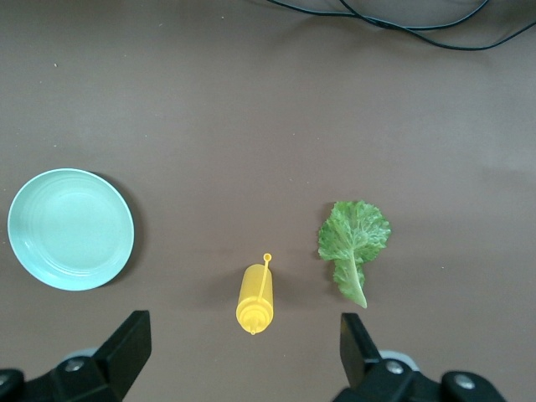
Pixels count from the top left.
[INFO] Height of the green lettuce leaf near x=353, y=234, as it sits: 0.039 meters
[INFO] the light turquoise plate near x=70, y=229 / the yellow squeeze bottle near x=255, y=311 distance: 0.350 meters
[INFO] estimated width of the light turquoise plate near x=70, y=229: 0.197 meters
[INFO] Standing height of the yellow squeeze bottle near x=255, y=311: 0.154 meters
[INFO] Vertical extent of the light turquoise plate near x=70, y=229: 0.022 meters
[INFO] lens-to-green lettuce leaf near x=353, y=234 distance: 0.528 meters
